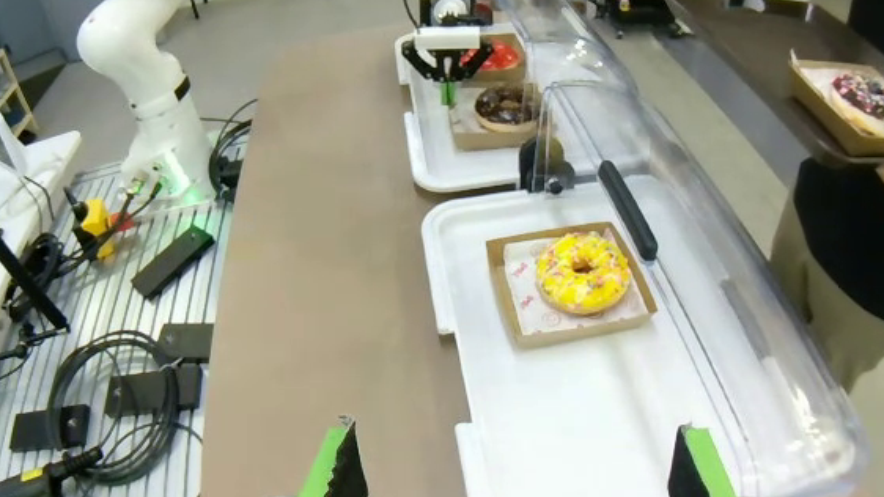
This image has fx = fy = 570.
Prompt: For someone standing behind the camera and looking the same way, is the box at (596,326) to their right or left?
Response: Right

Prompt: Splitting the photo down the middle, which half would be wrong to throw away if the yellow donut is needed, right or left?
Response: Right

